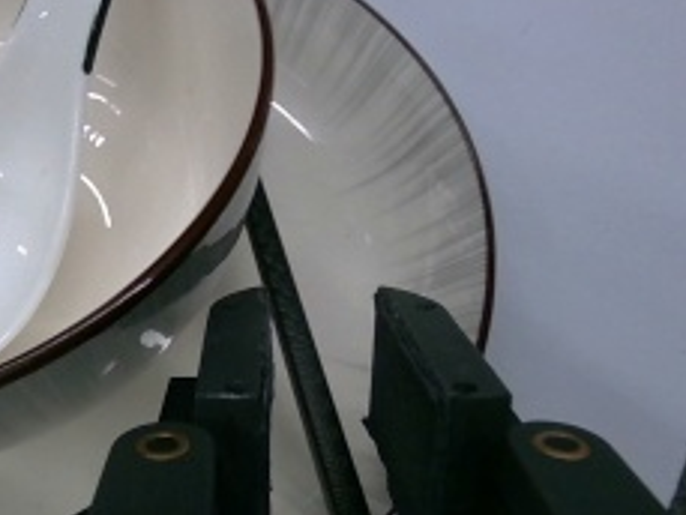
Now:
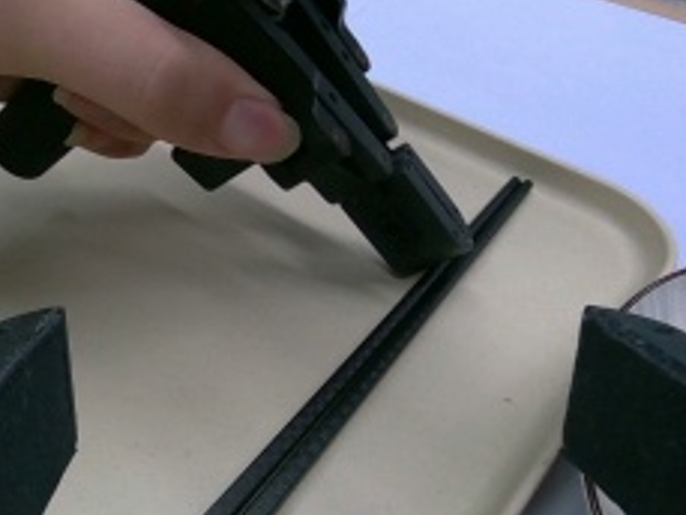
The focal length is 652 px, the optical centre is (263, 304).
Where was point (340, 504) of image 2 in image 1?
out of view
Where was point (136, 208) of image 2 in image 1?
out of view
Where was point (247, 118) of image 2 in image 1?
out of view
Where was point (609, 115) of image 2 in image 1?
out of view
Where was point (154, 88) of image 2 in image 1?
out of view
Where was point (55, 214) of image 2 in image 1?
out of view
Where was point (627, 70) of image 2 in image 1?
out of view
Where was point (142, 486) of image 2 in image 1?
out of view
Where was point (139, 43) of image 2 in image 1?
out of view
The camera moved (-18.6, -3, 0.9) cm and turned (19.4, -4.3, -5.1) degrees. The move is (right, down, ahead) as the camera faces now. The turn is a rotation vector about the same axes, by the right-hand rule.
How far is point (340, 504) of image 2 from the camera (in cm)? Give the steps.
In image 1: out of view, so can't triangulate
Depth ≈ 15.8 cm
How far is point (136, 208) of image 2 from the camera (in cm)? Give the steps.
In image 1: out of view, so can't triangulate
Depth ≈ 24.0 cm
